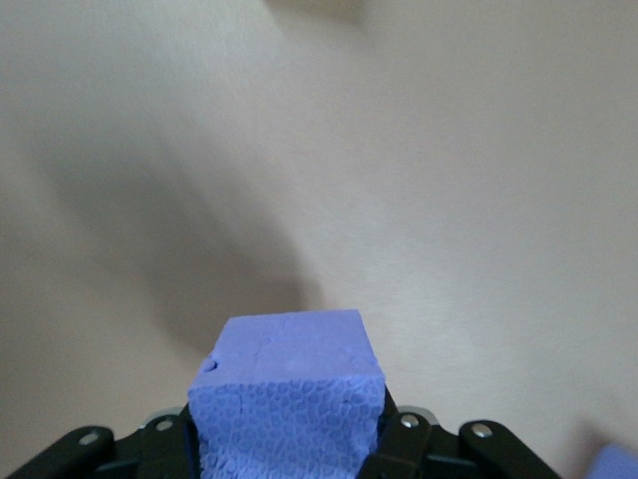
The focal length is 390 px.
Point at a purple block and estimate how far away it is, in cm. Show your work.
Location: (286, 394)
Endpoints: (188, 394), (384, 394)
Size in the image = 384 - 188 = 196 px
Actual size ≈ 5.6 cm
Distance from the camera = focal length · actual size / size in the image = 390 · 5.6 / 196 = 11.1 cm
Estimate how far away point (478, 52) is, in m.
0.235
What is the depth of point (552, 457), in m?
0.250
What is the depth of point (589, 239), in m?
0.247
